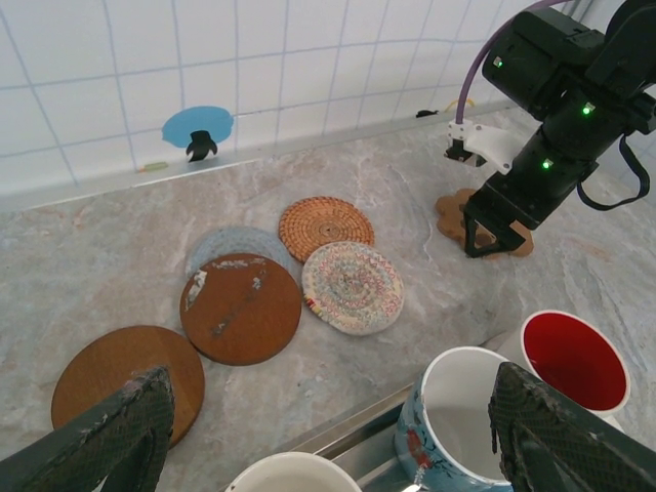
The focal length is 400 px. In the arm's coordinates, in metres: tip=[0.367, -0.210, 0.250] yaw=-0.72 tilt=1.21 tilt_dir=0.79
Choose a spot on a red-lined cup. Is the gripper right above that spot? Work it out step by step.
Red-lined cup: at (574, 359)
Spot straight below the gripper: below the picture
Offset right in the picture ≈ 0.238 m
Offset up in the picture ≈ 0.113 m
Picture right, in the arm's axes = (cos(yaw), sin(yaw)) = (cos(-0.72), sin(-0.72)) = (0.752, -0.659)
Picture up, in the arm's axes = (-sin(yaw), cos(yaw)) = (0.659, 0.752)
Move = offset right × picture right + offset up × picture up = 0.238 × (0.752, -0.659) + 0.113 × (0.659, 0.752) = (0.253, -0.072) m
New position = tip + move = (0.367, -0.210) + (0.253, -0.072) = (0.620, -0.282) m
Length of the move = √(0.253² + (-0.072)²) = 0.263 m
Lined up (within 0.02 m)? 0.263 ≥ 0.02, so no
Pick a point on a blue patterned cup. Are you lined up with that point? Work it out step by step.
Blue patterned cup: at (461, 410)
Spot straight below the gripper: below the picture
Offset right in the picture ≈ 0.137 m
Offset up in the picture ≈ 0.073 m
Picture right, in the arm's axes = (cos(yaw), sin(yaw)) = (cos(-0.72), sin(-0.72)) = (0.752, -0.659)
Picture up, in the arm's axes = (-sin(yaw), cos(yaw)) = (0.659, 0.752)
Move = offset right × picture right + offset up × picture up = 0.137 × (0.752, -0.659) + 0.073 × (0.659, 0.752) = (0.151, -0.035) m
New position = tip + move = (0.367, -0.210) + (0.151, -0.035) = (0.518, -0.245) m
Length of the move = √(0.151² + (-0.035)²) = 0.155 m
Lined up (within 0.02 m)? 0.155 ≥ 0.02, so no
